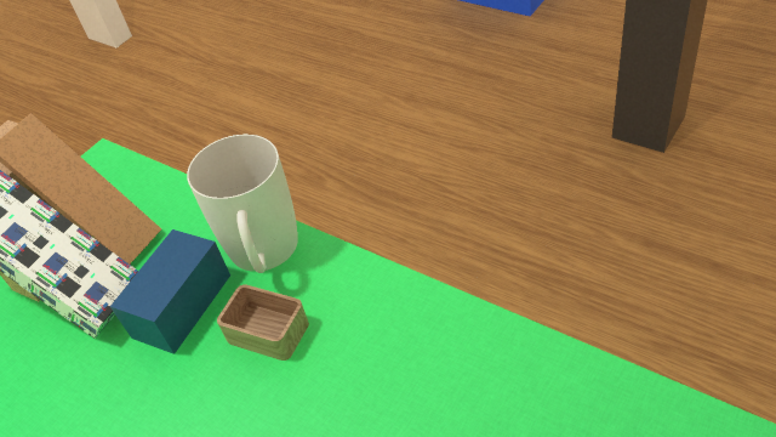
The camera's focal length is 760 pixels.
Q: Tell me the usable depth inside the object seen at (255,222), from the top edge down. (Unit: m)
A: 0.119 m.
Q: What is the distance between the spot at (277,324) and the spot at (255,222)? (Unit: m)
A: 0.107 m.
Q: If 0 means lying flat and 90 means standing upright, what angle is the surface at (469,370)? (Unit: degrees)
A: 0°.
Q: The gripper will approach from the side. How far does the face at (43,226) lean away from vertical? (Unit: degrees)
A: 54°.
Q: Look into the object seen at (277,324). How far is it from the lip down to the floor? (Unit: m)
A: 0.031 m.
